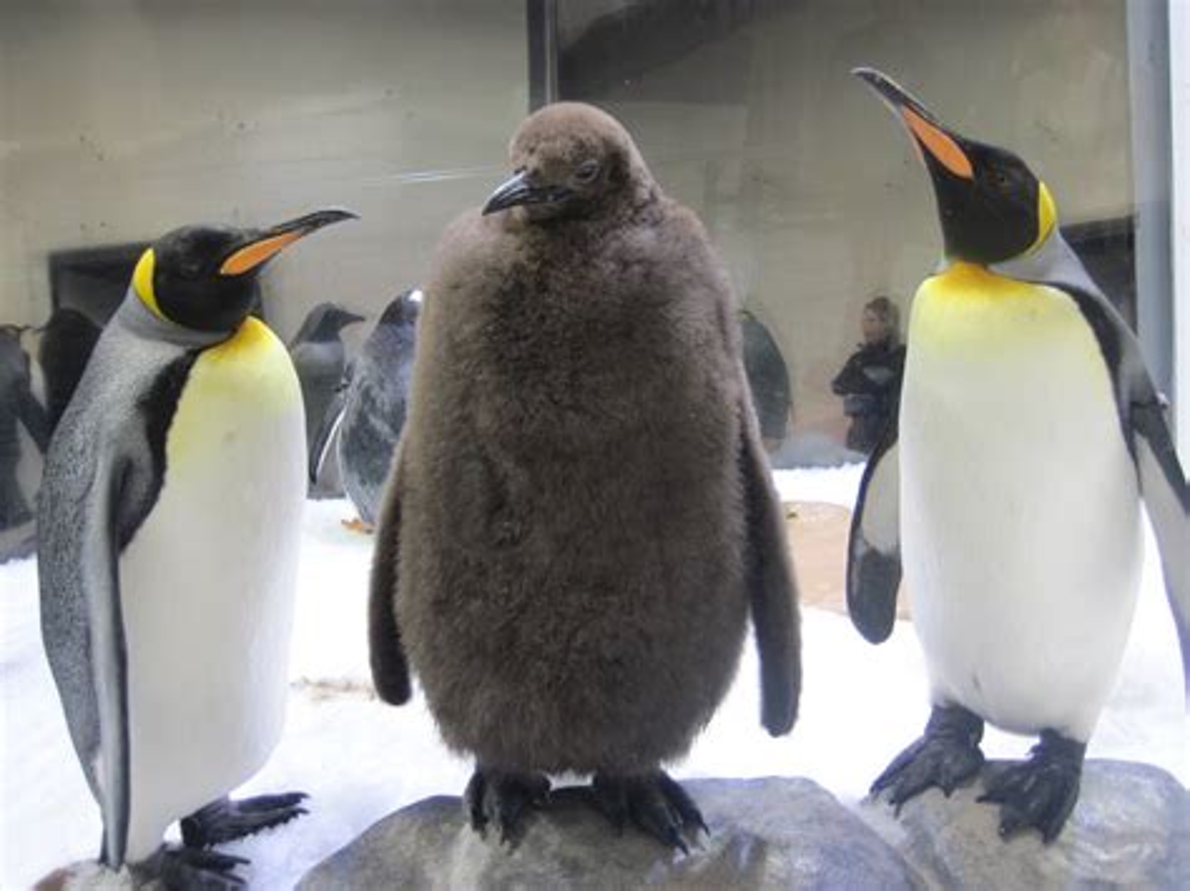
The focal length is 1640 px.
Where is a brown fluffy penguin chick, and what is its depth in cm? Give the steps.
Pixel: (581, 490)
Opposite edges: (571, 104), (616, 821)
Size in pixels = √((616 − 571)² + (821 − 104)²) = 718 px
Physical size ≈ 78.0 cm
Distance = focal length × physical size / size in pixels = 1640 × 78.0 / 718 = 178.2 cm
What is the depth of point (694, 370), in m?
1.773
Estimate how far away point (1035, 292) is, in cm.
195.7
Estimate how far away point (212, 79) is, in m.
2.519
